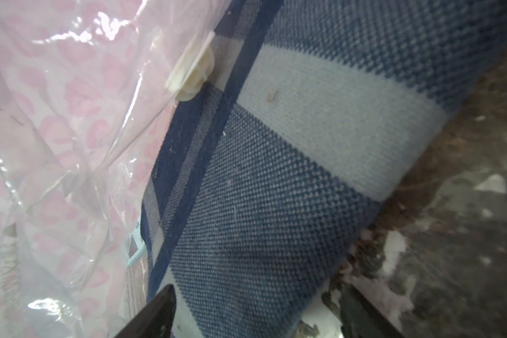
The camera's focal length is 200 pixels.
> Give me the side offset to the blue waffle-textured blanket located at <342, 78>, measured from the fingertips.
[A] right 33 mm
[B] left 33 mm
A
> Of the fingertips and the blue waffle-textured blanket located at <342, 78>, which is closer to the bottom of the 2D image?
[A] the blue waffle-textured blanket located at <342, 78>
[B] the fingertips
B
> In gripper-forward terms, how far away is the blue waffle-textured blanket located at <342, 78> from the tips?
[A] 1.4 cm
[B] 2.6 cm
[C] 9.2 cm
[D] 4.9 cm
B
